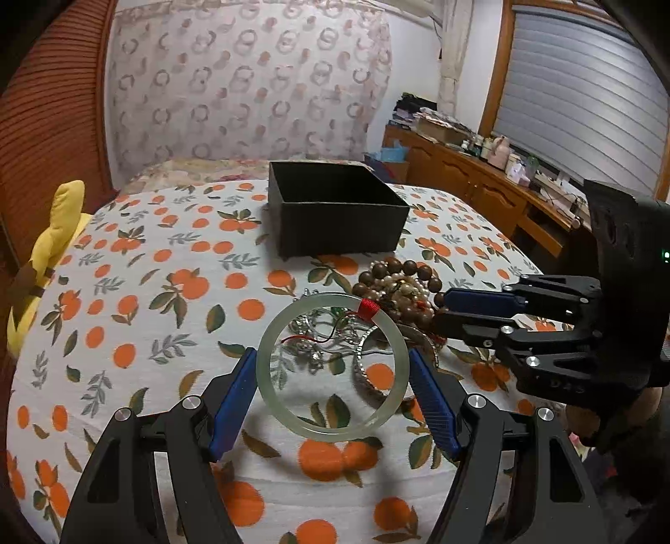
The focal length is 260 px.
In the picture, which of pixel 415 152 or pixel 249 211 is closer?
pixel 249 211

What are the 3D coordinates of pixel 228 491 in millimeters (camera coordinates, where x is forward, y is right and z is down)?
(93, -56, 108)

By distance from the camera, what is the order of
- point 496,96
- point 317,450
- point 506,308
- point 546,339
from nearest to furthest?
1. point 546,339
2. point 317,450
3. point 506,308
4. point 496,96

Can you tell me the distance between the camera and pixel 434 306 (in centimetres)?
22.1

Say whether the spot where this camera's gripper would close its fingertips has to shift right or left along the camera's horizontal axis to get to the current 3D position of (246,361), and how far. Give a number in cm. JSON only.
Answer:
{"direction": "left", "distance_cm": 3.8}

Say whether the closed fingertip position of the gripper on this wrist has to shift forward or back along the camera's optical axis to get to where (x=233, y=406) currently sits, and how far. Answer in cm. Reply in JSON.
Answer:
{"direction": "back", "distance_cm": 5.1}

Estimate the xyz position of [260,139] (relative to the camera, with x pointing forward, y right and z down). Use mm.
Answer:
(1795, -601, -1182)

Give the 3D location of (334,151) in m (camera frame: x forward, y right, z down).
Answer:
(2.064, 0.002, -1.177)

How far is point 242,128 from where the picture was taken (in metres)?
1.671

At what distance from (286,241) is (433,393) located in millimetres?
184

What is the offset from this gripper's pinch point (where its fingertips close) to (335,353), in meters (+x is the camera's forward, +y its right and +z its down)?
(0.044, 0.001, 0.013)

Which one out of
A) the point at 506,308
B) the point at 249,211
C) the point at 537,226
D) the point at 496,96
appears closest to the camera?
the point at 506,308

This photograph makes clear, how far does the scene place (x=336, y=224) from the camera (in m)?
0.233

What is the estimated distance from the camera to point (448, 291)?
6.87 inches

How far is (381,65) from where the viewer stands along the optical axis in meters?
1.579

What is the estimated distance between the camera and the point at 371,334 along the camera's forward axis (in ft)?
0.629

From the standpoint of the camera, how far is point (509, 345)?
0.111 m

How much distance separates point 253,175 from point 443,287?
3.818 ft

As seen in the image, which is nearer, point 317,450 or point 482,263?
point 317,450

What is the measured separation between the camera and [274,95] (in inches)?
62.01

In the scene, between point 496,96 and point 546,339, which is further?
point 496,96

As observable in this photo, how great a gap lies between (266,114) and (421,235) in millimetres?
1969

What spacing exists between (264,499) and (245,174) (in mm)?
1294

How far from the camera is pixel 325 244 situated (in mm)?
246

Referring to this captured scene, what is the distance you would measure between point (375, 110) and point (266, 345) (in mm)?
2402

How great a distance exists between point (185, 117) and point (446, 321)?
2.184 m

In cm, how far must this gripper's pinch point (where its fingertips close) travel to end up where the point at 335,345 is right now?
5.0
